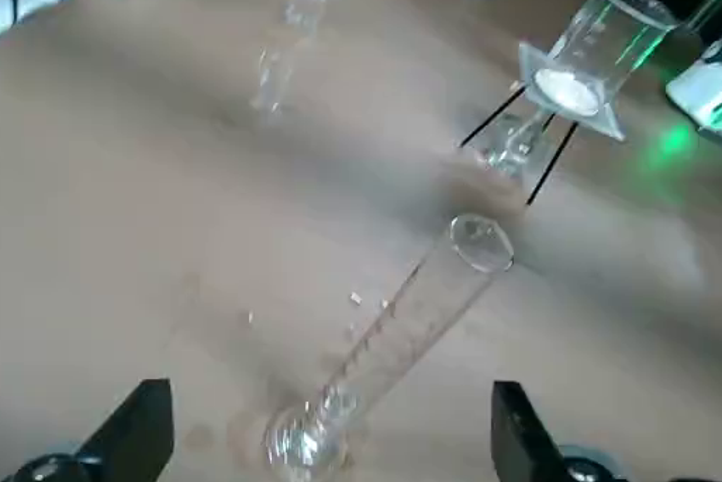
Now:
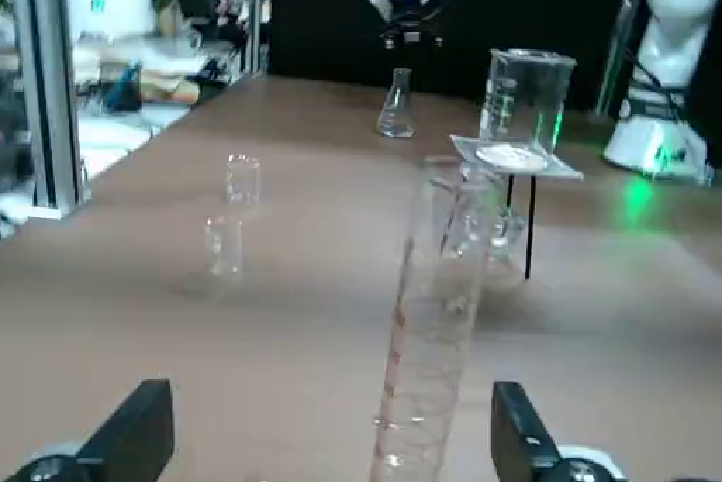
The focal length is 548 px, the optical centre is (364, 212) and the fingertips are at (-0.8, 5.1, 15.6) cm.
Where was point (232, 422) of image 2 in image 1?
[238, 262]
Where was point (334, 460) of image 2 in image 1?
[313, 322]
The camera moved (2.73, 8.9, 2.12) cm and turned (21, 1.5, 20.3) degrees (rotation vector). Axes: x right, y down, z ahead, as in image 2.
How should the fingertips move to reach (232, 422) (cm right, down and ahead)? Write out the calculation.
Same point in image 1: (238, 262)
Lens distortion: small
Without the rotation = (238, 262) rotated by (-21, -1.5, -20.3) degrees = (273, 530)
Disparity in y = 530 - 422 = 108 px
Pixels from centre = 530 - 212 = 318 px
Depth = (focal length * move down - pixels from centre * move ahead) / disparity = (548 * 8.9 - 318 * 2.12) / 108 = (4877.2 - 674.16) / 108 = 4203.04 / 108 = 38.9 cm
Right of the camera = (x - centre x) * depth / focal length = (232 - 364) * 38.9 / 548 = -9.4 cm
Down from the camera = (y - centre y) * depth / focal length = (422 - 212) * 38.9 / 548 = 14.9 cm
Offset = (right, down, depth) - fingertips = (-9.4, 14.9, 38.9) - (-0.8, 5.1, 15.6) = (-8.6, 9.8, 23.3) cm
Between the fingers? no
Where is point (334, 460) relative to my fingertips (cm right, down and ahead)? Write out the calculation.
Same point in image 1: (313, 322)
Lens distortion: small
Without the rotation = (313, 322) rotated by (-21, -1.5, -20.3) degrees = (377, 572)
Disparity in y = 572 - 460 = 112 px
Pixels from centre = 572 - 212 = 360 px
Depth = (focal length * move down - pixels from centre * move ahead) / disparity = (548 * 8.9 - 360 * 2.12) / 112 = (4877.2 - 763.2) / 112 = 4114 / 112 = 36.7 cm
Right of the camera = (x - centre x) * depth / focal length = (334 - 364) * 36.7 / 548 = -2.0 cm
Down from the camera = (y - centre y) * depth / focal length = (460 - 212) * 36.7 / 548 = 16.6 cm
Offset = (right, down, depth) - fingertips = (-2.0, 16.6, 36.7) - (-0.8, 5.1, 15.6) = (-1.2, 11.5, 21.1) cm
Between the fingers? no
